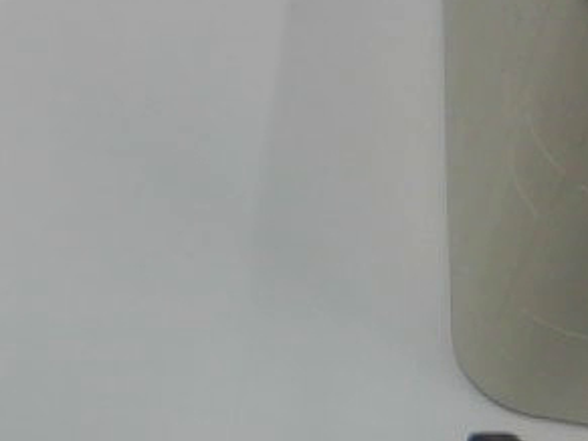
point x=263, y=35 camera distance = 55.1 cm
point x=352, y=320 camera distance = 43.0 cm
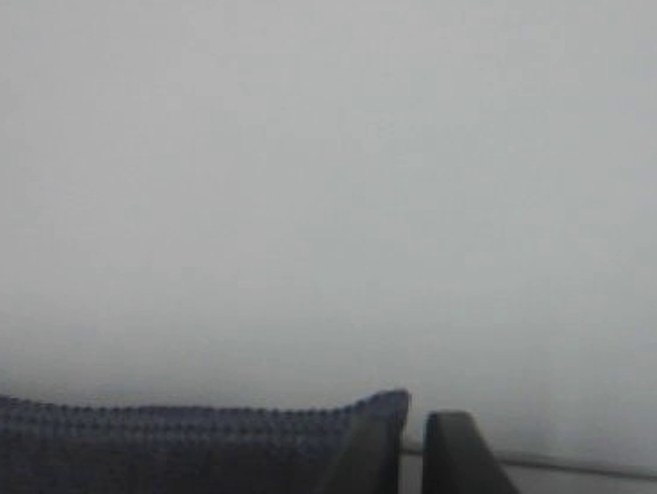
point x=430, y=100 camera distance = 23.6 cm
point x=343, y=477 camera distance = 9.9 cm
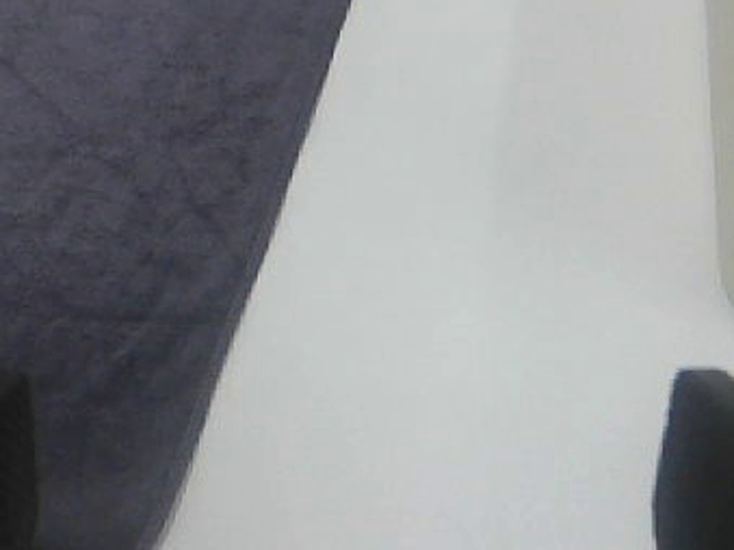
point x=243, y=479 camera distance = 37.4 cm
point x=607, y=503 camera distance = 36.7 cm
